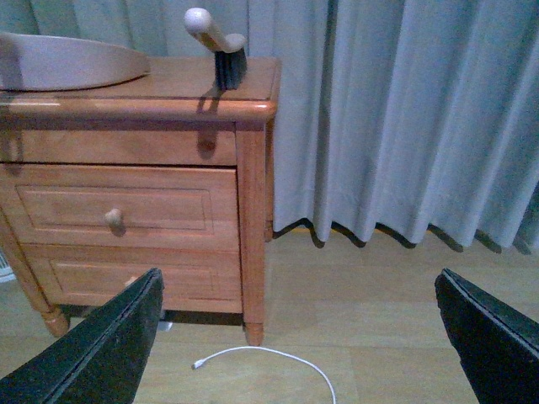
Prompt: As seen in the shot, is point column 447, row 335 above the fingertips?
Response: no

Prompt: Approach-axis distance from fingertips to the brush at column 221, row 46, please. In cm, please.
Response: 37.6 centimetres

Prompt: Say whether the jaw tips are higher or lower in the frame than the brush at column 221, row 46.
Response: lower

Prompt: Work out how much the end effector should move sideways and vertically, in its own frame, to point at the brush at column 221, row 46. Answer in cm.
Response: left 6.8 centimetres / up 3.4 centimetres

